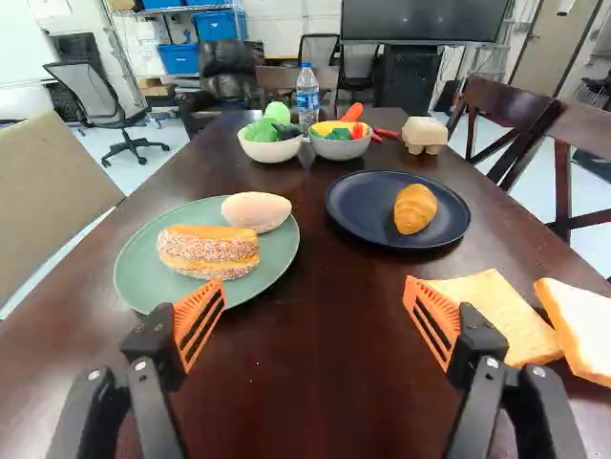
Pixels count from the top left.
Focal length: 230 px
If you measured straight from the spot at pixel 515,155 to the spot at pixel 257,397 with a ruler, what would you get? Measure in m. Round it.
roughly 0.78 m

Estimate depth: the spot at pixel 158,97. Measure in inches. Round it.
roughly 122 in

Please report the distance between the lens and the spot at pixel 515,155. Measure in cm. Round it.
roughly 59 cm

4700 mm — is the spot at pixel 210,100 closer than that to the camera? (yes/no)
yes

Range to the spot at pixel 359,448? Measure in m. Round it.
roughly 0.18 m

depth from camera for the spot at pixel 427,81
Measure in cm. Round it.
roughly 263 cm

